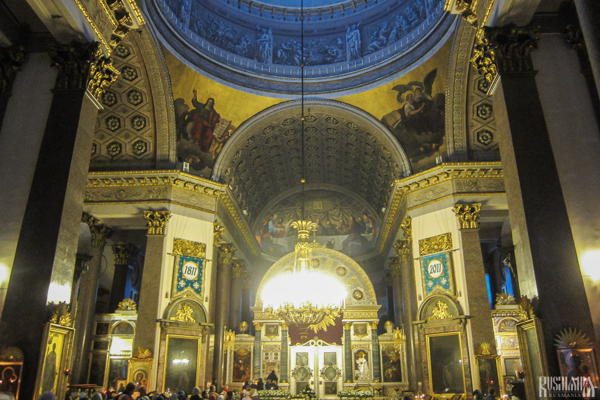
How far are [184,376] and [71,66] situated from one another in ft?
30.4

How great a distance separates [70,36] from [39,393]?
5.45 meters

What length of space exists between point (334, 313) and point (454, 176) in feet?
18.2

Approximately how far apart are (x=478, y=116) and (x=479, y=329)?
6.55 m

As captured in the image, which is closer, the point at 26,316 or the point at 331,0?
the point at 26,316

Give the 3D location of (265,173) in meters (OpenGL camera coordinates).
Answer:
(-1.61, 1.23, -22.02)

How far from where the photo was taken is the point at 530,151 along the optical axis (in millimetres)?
6945

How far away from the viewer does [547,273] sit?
6301mm

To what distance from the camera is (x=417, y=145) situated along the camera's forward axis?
52.8 feet

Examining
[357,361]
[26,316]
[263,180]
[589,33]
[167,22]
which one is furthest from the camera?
[263,180]

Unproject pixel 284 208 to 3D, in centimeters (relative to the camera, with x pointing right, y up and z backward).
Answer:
(-83, -48, -2598)

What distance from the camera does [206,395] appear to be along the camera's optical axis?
10.9 meters

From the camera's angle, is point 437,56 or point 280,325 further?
point 280,325

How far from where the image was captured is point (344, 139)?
19812 mm

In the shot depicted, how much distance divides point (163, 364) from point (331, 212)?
48.8 ft

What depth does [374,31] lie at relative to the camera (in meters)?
17.4

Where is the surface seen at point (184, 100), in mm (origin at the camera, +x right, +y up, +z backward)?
(-3854, 3305, -15578)

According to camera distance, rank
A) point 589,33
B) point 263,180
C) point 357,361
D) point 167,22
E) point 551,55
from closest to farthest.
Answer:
point 589,33
point 551,55
point 167,22
point 357,361
point 263,180

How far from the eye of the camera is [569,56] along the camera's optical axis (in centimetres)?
748

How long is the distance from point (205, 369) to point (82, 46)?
10150 mm

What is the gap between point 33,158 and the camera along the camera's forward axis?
23.7ft

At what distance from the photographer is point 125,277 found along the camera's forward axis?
1758cm

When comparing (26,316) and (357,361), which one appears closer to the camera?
(26,316)
